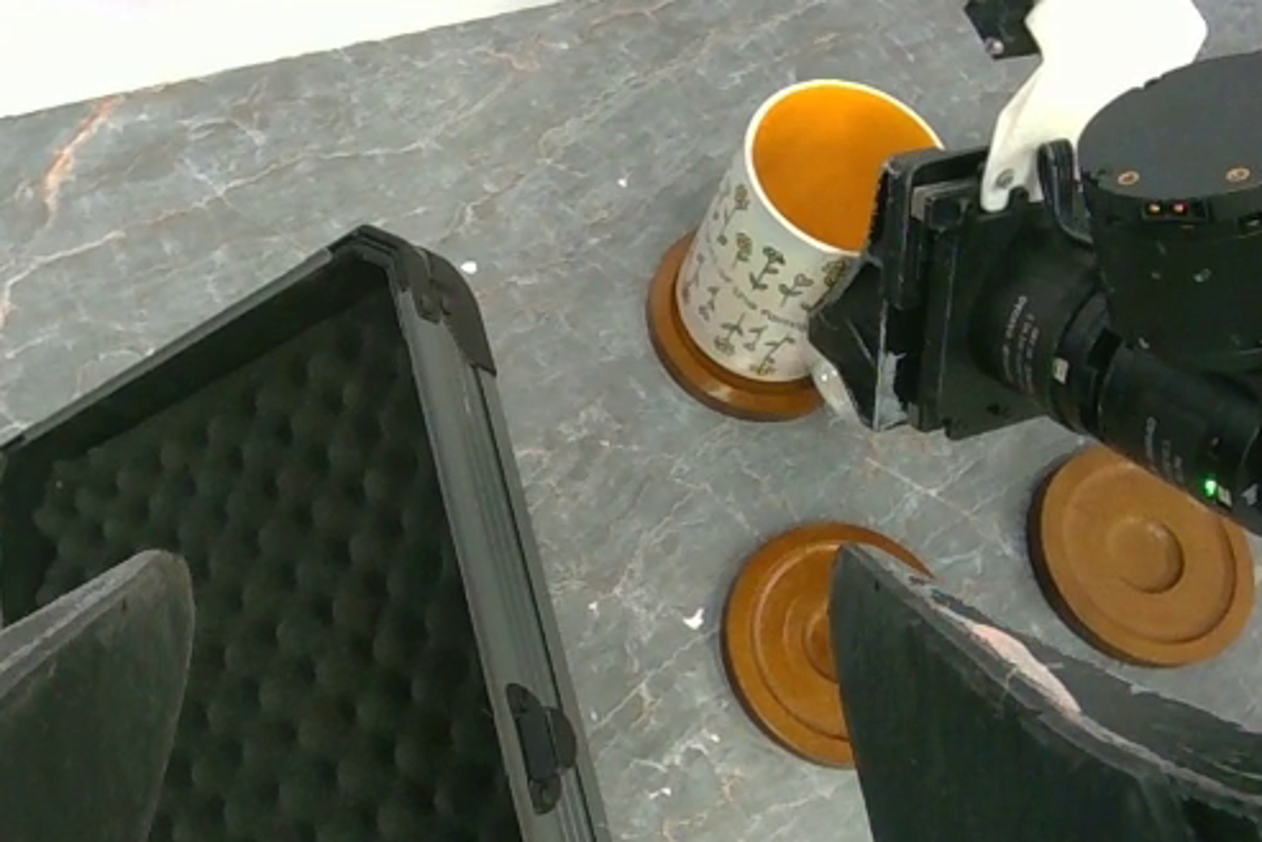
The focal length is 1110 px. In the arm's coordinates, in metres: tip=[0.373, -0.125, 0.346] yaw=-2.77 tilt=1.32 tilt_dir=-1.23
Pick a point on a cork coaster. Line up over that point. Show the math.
Cork coaster: pixel (738, 395)
Spot straight below the gripper: (447, 770)
Error right in the image ≈ 0.142 m
Error up in the image ≈ 0.194 m
Image right, in the arm's axes = (cos(yaw), sin(yaw)) = (cos(-2.77), sin(-2.77)) = (-0.932, -0.363)
Image up, in the arm's axes = (-sin(yaw), cos(yaw)) = (0.363, -0.932)
Move = error right * image right + error up * image up = 0.142 * (-0.932, -0.363) + 0.194 * (0.363, -0.932) = (-0.062, -0.232) m
Target = tip + move = (0.373, -0.125) + (-0.062, -0.232) = (0.311, -0.357) m
Length of the move = sqrt((-0.062)^2 + (-0.232)^2) = 0.240 m
Already lined up (within 0.02 m)? 0.240 >= 0.02, so no
